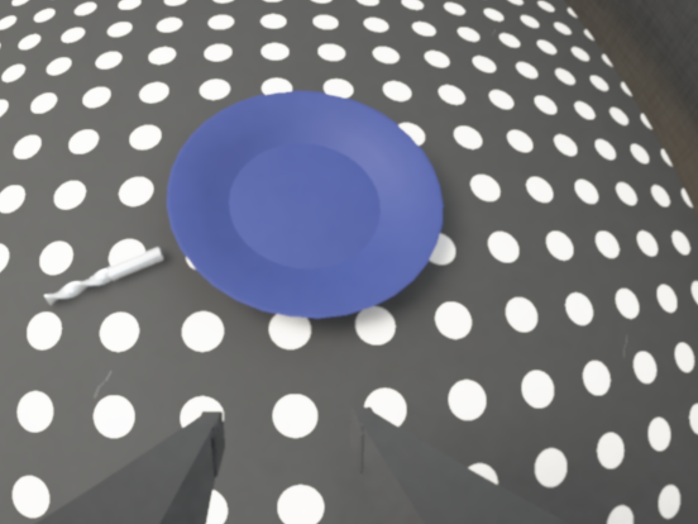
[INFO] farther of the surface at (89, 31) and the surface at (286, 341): surface at (89, 31)
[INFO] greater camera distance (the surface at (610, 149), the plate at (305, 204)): surface at (610, 149)
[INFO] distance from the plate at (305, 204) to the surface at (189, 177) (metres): 0.085
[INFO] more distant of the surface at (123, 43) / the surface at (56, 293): surface at (123, 43)
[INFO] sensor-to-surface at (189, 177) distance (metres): 0.310
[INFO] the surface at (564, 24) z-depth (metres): 0.545
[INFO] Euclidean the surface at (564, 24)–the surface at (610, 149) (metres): 0.241
